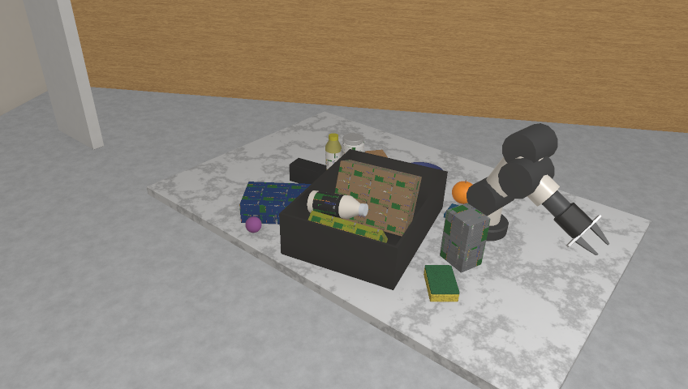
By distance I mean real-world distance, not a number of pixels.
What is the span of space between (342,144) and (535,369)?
861 millimetres

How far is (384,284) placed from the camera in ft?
3.93

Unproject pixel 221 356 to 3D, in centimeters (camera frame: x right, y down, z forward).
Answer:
(-50.1, 66.0, 212.7)

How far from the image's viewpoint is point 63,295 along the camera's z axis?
7.913 ft

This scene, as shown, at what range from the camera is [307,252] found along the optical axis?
4.137 ft

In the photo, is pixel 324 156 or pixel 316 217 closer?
pixel 316 217

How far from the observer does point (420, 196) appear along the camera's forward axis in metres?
1.51

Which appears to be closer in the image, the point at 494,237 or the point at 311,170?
the point at 494,237

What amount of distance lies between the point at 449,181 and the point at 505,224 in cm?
31.1

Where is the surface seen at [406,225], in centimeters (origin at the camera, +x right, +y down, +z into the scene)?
(15.9, 8.0, 133.5)

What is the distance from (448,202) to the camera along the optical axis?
5.044ft

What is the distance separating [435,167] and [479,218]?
1.466 ft

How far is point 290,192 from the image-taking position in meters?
1.45

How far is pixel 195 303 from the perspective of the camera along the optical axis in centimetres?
238.8

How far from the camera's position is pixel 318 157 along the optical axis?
1.77 meters

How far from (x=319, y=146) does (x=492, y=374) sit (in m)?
1.06
